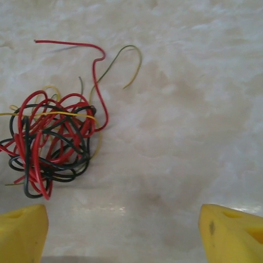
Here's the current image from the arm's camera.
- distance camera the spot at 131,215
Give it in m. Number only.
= 0.238
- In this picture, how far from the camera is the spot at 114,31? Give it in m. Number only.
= 0.298
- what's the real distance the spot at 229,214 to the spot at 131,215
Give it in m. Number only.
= 0.172
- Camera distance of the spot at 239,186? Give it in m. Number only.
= 0.230
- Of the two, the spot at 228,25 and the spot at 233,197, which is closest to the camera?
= spot at 233,197
